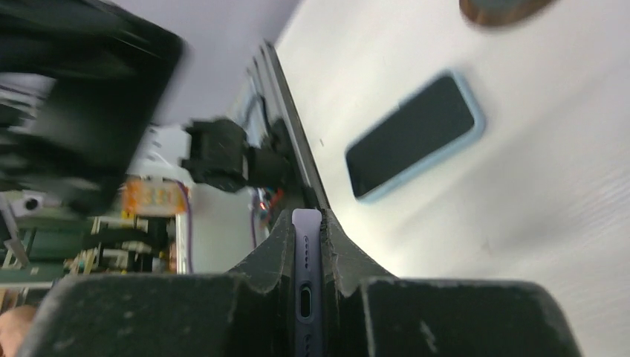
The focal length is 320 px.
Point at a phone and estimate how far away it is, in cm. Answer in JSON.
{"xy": [436, 123], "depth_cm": 28.7}
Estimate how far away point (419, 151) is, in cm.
29.6
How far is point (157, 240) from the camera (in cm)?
283.3
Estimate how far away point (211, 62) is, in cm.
66.2
